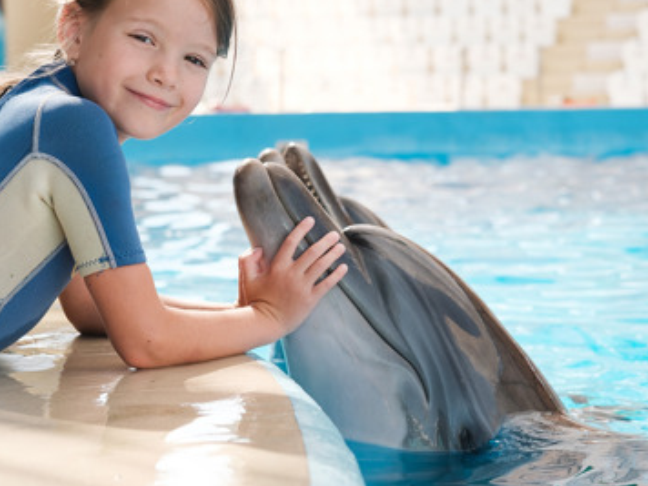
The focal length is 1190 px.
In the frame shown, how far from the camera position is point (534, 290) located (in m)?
4.51

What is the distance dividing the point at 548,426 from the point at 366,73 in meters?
13.0

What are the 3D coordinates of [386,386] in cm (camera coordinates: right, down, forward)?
(10, 23, 193)

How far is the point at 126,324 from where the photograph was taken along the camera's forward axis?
1.82m

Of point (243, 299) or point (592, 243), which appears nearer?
point (243, 299)

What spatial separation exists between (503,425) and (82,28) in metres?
0.96

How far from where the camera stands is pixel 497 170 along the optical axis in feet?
31.0

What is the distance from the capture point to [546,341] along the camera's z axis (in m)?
3.65

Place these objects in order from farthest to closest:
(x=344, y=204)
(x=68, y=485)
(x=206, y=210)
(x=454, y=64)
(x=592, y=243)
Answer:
(x=454, y=64) > (x=206, y=210) > (x=592, y=243) > (x=344, y=204) > (x=68, y=485)

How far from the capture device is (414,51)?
14953 millimetres

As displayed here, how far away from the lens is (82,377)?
72.8 inches

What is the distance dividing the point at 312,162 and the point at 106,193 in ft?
1.42

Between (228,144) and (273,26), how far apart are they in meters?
5.08

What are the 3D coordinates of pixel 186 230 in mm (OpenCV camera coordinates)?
(-698, -66, 6114)

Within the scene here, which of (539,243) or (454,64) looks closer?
(539,243)

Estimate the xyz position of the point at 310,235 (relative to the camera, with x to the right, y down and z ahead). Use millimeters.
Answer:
(-22, -12, 1911)

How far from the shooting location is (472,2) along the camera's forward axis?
52.7ft

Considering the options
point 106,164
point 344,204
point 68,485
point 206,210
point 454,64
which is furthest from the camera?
point 454,64

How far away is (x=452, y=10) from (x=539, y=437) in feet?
47.1

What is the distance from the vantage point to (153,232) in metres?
6.04

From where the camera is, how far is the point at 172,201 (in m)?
7.42

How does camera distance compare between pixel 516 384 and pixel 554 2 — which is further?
pixel 554 2

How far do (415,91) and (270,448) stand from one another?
43.5ft
